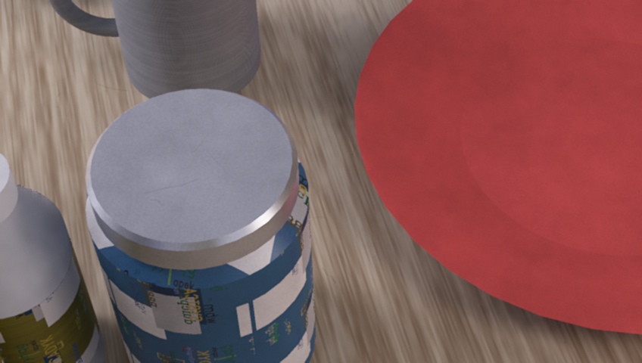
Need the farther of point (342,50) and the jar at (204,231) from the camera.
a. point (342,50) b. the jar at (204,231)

a

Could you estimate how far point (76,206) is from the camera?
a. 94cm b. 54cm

b

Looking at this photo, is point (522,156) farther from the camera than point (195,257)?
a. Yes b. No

a

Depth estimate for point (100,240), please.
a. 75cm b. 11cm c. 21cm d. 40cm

d

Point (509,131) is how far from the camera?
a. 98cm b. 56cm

b

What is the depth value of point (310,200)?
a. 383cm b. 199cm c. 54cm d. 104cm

c

